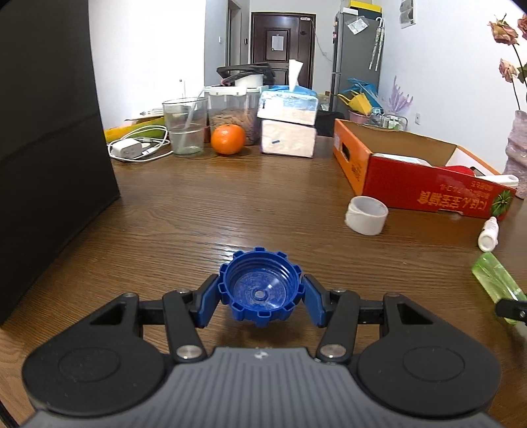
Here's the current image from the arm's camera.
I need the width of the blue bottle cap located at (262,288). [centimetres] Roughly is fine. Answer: Roughly 5 centimetres.
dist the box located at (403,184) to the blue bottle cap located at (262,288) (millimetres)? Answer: Around 243 millimetres.
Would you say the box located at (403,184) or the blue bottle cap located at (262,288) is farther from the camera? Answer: Probably the box.
